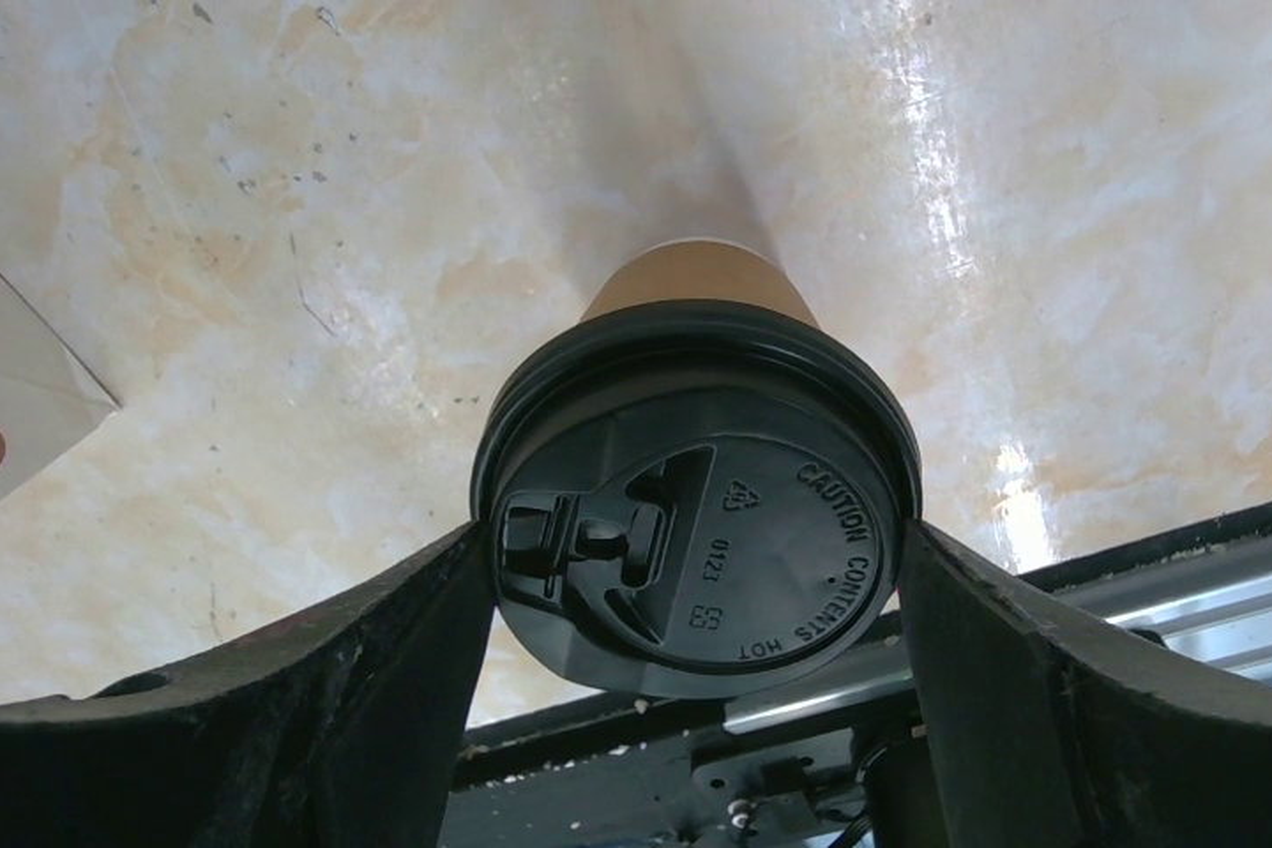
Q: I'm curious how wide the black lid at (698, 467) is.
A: 8.3 cm
